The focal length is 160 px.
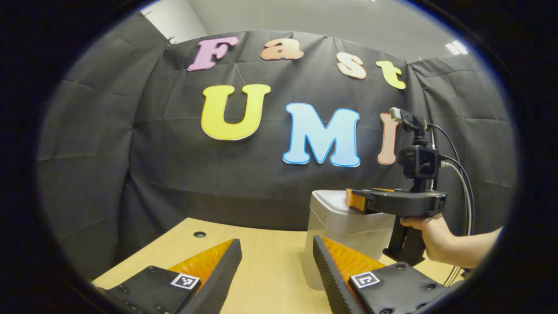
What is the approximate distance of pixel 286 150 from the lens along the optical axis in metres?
0.785

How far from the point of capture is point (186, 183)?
0.785 metres

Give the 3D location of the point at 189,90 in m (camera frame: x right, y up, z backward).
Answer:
(-0.533, 0.470, -0.791)

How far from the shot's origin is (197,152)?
0.784m

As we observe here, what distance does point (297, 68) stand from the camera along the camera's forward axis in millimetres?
793

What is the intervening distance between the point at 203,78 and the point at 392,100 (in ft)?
3.910

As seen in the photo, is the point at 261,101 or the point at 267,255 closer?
the point at 267,255

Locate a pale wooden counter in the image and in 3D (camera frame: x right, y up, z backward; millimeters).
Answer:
(267, 265), at (-41, -443, -459)

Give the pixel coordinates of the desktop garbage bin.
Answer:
(342, 234)

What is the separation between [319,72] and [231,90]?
20.00 inches

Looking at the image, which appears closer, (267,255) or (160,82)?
(267,255)

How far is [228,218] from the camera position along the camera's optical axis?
2.621ft

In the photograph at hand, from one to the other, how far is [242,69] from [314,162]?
0.720 metres

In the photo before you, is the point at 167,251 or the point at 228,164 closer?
the point at 167,251

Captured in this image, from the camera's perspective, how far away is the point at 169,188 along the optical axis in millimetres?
786

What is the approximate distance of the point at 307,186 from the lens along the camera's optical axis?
0.786m

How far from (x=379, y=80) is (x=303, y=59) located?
0.523 metres

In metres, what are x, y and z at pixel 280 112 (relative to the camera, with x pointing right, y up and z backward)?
(0.010, 0.255, -0.786)

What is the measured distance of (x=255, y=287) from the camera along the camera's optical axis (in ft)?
1.040
